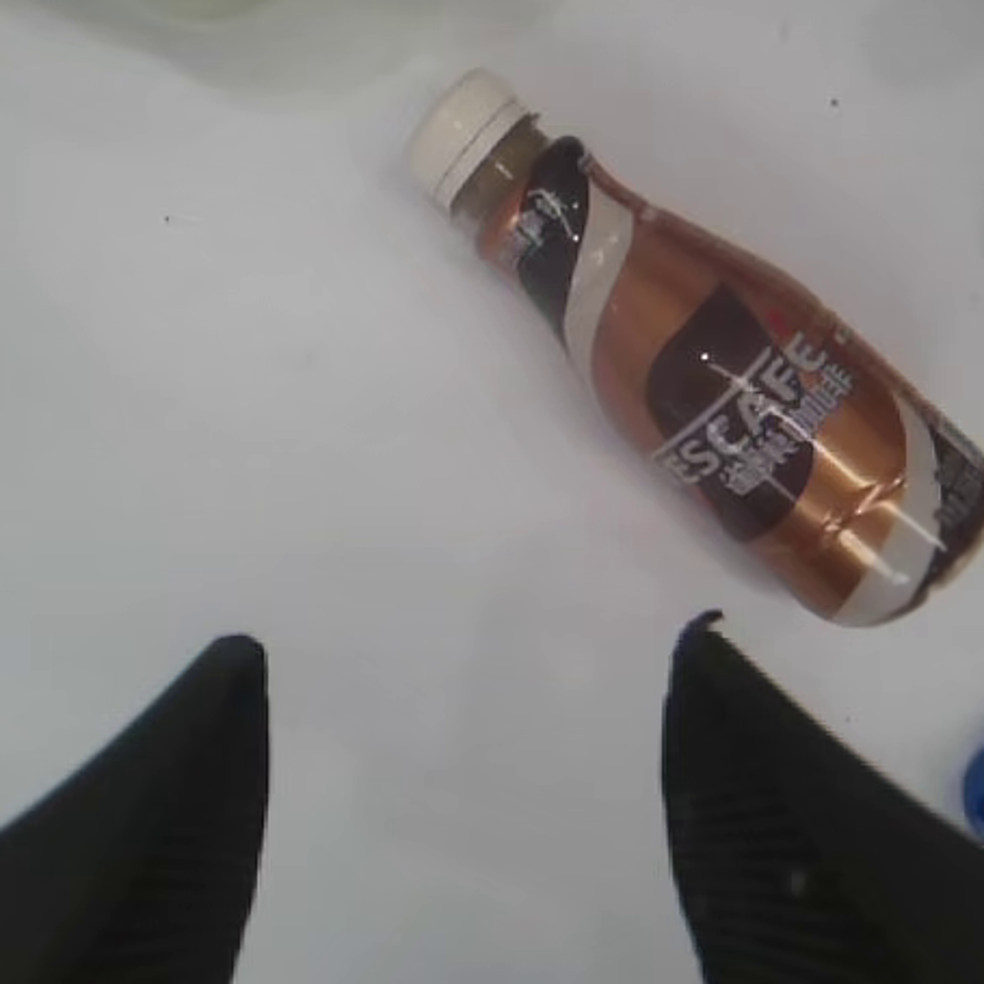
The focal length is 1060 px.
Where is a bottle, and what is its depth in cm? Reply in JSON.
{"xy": [822, 463], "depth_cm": 24.1}
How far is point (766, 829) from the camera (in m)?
0.087
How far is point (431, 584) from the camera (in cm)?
29.3
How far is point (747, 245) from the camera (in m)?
0.295
